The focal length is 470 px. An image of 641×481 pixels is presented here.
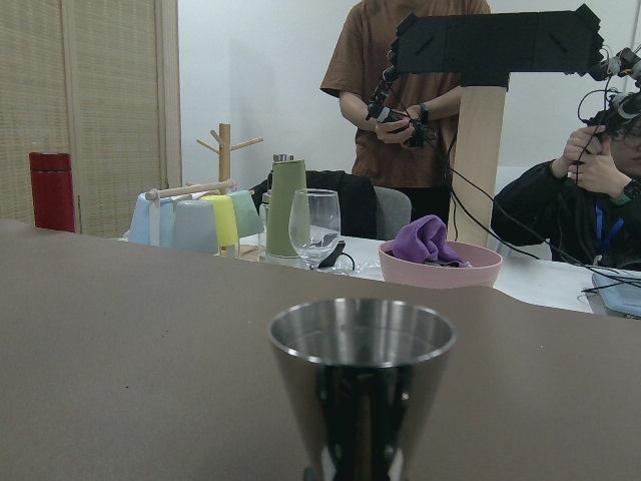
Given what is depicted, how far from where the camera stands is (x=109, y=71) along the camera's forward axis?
5.416 feet

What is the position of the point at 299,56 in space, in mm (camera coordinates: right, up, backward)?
(-112, 988, -2467)

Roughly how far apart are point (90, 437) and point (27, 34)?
1.49 metres

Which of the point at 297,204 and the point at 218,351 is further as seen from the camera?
the point at 297,204

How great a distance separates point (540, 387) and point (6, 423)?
0.35 metres

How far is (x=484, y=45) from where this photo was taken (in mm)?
1010

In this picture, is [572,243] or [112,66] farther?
[112,66]

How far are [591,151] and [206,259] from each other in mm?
868

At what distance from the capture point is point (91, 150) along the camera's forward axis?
1.63 metres

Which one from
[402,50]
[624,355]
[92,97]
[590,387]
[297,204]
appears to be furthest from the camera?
[92,97]

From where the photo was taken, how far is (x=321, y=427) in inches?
8.14

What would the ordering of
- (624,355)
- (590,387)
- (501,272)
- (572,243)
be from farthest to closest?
1. (572,243)
2. (501,272)
3. (624,355)
4. (590,387)

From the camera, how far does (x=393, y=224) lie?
1.38 m

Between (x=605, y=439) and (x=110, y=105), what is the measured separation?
178.5 centimetres

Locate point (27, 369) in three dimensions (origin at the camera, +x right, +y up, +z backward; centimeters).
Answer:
(-21.1, -9.0, -33.3)

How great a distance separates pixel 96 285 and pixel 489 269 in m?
0.52

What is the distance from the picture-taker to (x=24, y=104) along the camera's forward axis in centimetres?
136.5

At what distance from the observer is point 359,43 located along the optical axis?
5.188 ft

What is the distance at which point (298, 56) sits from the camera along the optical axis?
2.47 meters

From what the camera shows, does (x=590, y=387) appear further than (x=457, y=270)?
No

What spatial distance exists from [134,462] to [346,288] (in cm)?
32.3

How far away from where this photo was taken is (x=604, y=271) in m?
1.02

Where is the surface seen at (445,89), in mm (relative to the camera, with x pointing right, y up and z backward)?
(395, 489, -1484)
